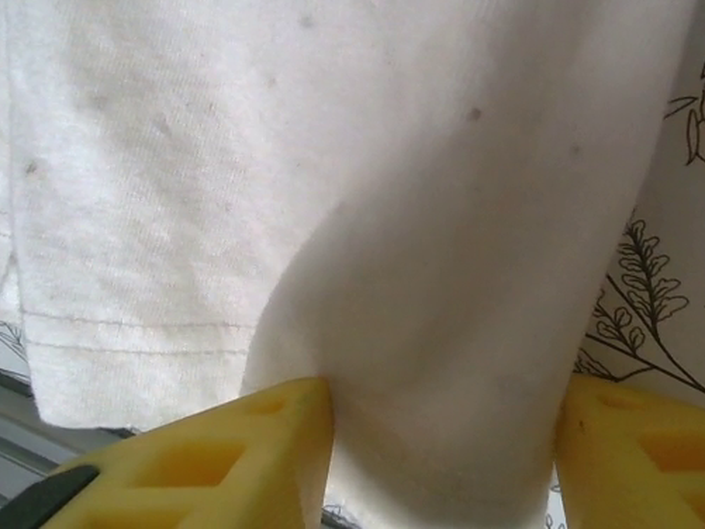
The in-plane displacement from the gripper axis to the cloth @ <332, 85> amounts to 1.8 centimeters to the left and 4.9 centimeters up.
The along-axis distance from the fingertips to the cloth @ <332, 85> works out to 1.9 centimeters.
